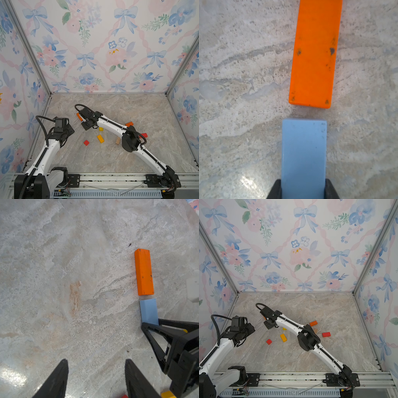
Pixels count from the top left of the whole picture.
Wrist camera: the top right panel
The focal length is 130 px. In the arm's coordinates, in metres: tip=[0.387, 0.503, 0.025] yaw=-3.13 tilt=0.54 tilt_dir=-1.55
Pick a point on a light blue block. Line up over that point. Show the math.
Light blue block: at (304, 149)
Spot straight below the gripper: (304, 186)
Error right in the image: about -0.001 m
Error up in the image: about 0.027 m
Image right, in the arm's axes = (cos(yaw), sin(yaw)) = (cos(-3.13), sin(-3.13)) = (-1.000, -0.012)
Image up, in the arm's axes = (-sin(yaw), cos(yaw)) = (0.012, -1.000)
Move = error right * image right + error up * image up = -0.001 * (-1.000, -0.012) + 0.027 * (0.012, -1.000) = (0.001, -0.027) m
New position = tip + move = (0.387, 0.503) + (0.001, -0.027) = (0.388, 0.476) m
Length of the move = sqrt(0.001^2 + (-0.027)^2) = 0.027 m
Lined up already (within 0.02 m)? 0.027 >= 0.02, so no
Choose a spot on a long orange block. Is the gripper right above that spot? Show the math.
Long orange block: at (315, 51)
Spot straight below the gripper: (304, 186)
Error right in the image: about 0.007 m
Error up in the image: about 0.088 m
Image right, in the arm's axes = (cos(yaw), sin(yaw)) = (cos(-3.13), sin(-3.13)) = (-1.000, -0.012)
Image up, in the arm's axes = (-sin(yaw), cos(yaw)) = (0.012, -1.000)
Move = error right * image right + error up * image up = 0.007 * (-1.000, -0.012) + 0.088 * (0.012, -1.000) = (-0.006, -0.088) m
New position = tip + move = (0.387, 0.503) + (-0.006, -0.088) = (0.381, 0.415) m
Length of the move = sqrt((-0.006)^2 + (-0.088)^2) = 0.088 m
Lined up (within 0.02 m)? 0.088 >= 0.02, so no
